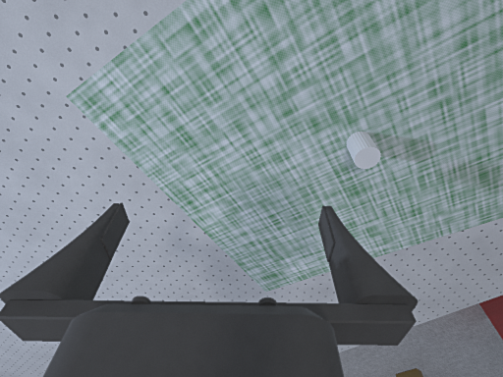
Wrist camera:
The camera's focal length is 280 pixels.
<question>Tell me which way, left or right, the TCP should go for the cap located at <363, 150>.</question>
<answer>Going by the photo, right.</answer>
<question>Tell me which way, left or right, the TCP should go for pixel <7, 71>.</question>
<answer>Going by the photo, left.</answer>
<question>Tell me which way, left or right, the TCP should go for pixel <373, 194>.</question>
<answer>Going by the photo, right.</answer>
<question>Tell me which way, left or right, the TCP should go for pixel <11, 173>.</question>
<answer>Going by the photo, left.</answer>
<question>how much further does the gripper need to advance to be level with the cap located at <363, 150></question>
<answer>6.3 cm.</answer>
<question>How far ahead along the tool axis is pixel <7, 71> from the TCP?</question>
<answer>It's 8.9 cm.</answer>
